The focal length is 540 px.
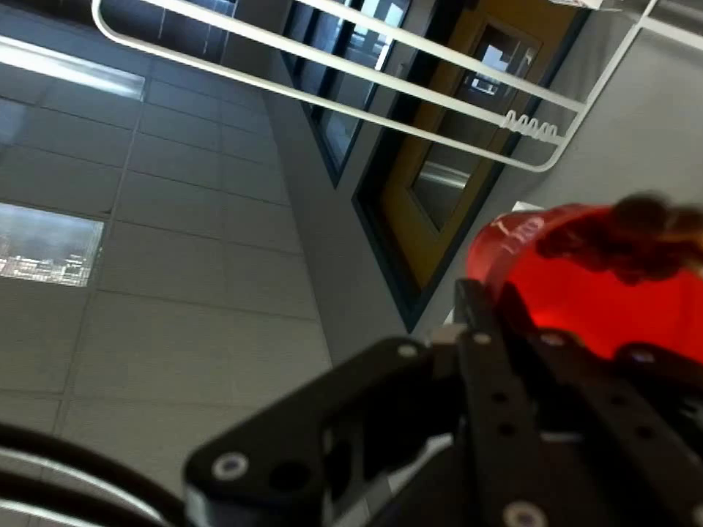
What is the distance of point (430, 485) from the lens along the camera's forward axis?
0.085 m

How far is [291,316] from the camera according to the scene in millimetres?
2271

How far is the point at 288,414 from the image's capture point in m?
0.099

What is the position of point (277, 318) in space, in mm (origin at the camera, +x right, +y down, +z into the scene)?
(-304, 225, 2226)

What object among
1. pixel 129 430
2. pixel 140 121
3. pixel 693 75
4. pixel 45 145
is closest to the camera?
pixel 693 75

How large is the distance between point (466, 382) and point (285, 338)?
208.0 cm

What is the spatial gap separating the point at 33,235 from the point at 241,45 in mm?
2673

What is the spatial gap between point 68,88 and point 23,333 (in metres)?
1.930

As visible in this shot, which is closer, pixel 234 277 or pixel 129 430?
pixel 129 430

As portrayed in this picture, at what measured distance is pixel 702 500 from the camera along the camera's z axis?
70mm

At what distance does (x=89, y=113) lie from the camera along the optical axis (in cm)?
296.0

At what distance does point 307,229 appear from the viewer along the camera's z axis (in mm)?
2969

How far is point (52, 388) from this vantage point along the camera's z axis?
5.222ft

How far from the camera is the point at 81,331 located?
1.788 metres

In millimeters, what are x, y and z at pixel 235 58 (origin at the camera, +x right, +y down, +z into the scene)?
(-891, -1585, 4199)

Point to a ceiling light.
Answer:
[56, 66]

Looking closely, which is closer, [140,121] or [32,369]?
[32,369]

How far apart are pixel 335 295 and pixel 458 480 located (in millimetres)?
2413
